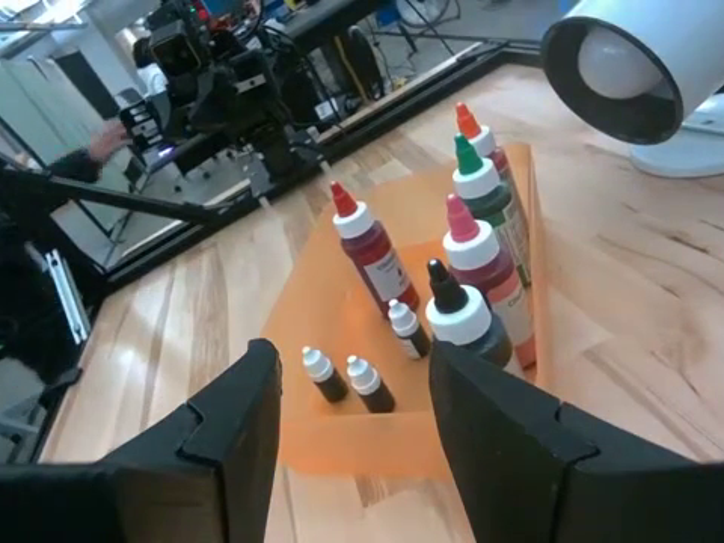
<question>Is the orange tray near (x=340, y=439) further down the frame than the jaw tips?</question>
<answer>Yes.</answer>
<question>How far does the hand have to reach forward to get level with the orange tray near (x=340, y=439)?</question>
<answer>Roughly 12.4 cm ahead of the tips.</answer>
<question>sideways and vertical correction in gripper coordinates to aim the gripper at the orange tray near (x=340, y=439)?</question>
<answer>It's 0.6 cm right and 12.1 cm down.</answer>
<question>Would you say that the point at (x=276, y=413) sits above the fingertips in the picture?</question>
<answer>No.</answer>
